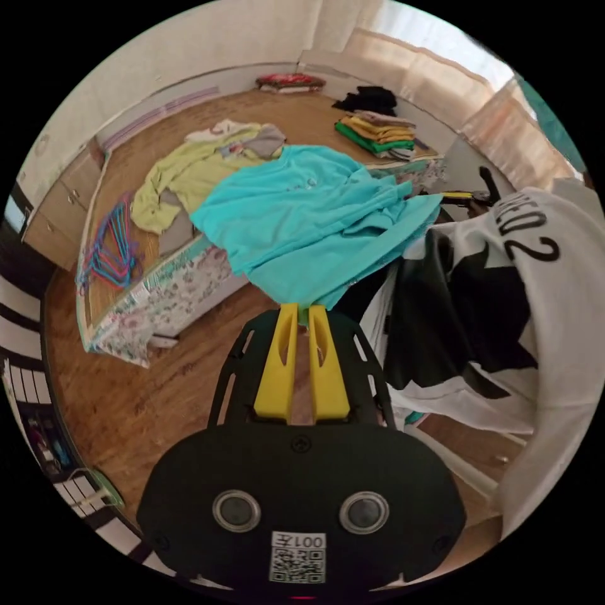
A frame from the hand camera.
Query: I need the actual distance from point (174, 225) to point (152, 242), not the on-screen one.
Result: Roughly 11.0 centimetres.
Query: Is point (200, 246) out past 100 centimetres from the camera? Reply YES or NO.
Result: NO.
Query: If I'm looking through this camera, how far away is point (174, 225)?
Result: Roughly 51.1 centimetres.
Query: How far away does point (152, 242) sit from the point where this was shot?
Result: Roughly 49.4 centimetres.
